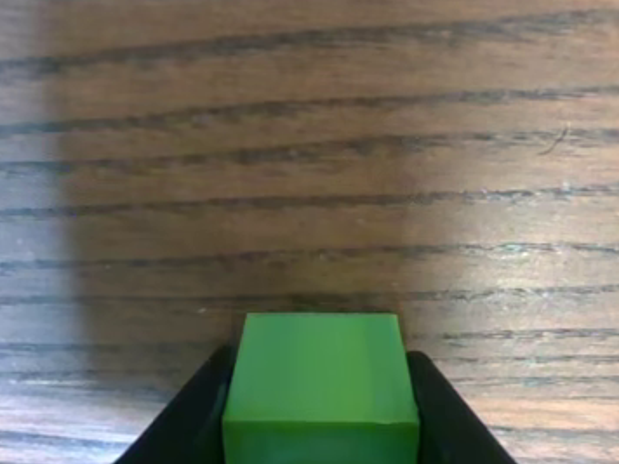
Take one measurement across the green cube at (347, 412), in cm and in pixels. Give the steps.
Physical span ≈ 2.6 cm
Opposite edges: (225, 412), (416, 412)
Span in pixels = 416 - 225 = 191 px
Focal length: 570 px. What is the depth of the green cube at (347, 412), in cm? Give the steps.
Distance = focal length · physical span / span in pixels = 570 · 2.6 / 191 = 7.8 cm
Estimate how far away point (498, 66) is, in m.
0.090
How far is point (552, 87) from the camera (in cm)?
9.1
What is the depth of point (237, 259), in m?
0.098
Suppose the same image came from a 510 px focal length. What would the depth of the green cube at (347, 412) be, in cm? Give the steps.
Distance = focal length · physical span / span in pixels = 510 · 2.6 / 191 = 6.9 cm
